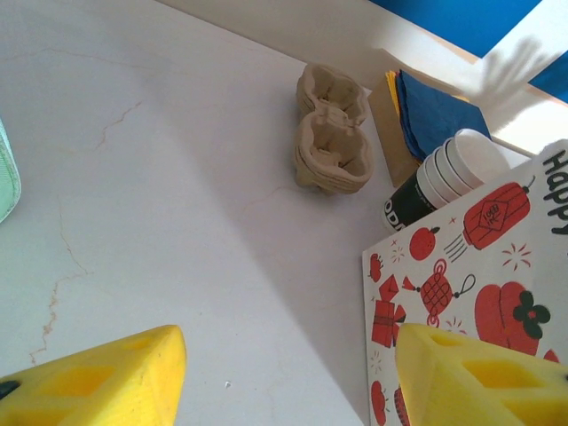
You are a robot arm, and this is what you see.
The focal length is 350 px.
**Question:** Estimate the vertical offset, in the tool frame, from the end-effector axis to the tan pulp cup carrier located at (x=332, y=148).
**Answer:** 6.1 centimetres down

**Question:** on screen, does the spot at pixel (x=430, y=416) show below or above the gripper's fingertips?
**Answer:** below

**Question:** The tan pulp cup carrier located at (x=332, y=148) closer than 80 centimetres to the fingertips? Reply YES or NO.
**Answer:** YES

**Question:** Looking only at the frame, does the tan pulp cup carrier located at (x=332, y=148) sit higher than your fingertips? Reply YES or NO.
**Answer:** YES

